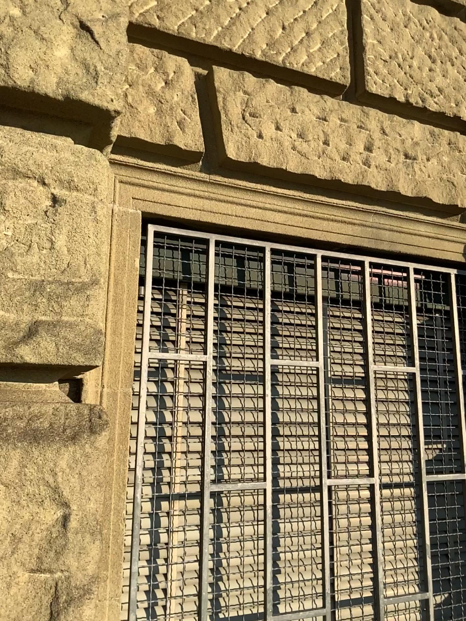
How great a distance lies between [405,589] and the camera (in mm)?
1782

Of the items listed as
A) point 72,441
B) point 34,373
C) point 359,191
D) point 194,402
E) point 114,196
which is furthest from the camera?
point 359,191

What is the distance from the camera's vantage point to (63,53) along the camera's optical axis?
3.30ft

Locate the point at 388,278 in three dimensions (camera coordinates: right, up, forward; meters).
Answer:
(0.58, 0.09, 1.90)

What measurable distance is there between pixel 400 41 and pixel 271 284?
106 centimetres

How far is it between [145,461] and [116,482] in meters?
0.20

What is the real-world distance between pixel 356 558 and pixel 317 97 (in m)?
1.54

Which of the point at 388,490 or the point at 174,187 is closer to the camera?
the point at 174,187

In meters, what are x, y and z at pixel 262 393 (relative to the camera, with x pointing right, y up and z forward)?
(0.09, -0.28, 1.60)

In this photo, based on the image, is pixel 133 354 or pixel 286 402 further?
pixel 286 402

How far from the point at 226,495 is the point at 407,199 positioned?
1.18 meters

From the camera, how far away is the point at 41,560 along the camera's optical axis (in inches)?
31.9

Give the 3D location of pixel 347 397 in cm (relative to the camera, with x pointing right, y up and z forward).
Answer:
(41, -33, 181)

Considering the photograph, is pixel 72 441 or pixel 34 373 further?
pixel 34 373

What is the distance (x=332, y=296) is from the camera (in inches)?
72.5

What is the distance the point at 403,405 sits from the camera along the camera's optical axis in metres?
1.90

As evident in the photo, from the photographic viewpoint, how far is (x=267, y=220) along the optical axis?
5.35 feet

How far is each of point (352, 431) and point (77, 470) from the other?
118 centimetres

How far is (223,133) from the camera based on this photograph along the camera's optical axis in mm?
1539

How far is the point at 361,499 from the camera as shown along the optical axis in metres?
1.77

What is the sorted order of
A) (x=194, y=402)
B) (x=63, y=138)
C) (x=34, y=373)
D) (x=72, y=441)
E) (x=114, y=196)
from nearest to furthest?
(x=72, y=441)
(x=34, y=373)
(x=63, y=138)
(x=114, y=196)
(x=194, y=402)

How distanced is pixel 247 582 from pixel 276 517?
0.21m

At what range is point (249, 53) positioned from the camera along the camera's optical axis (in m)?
1.64
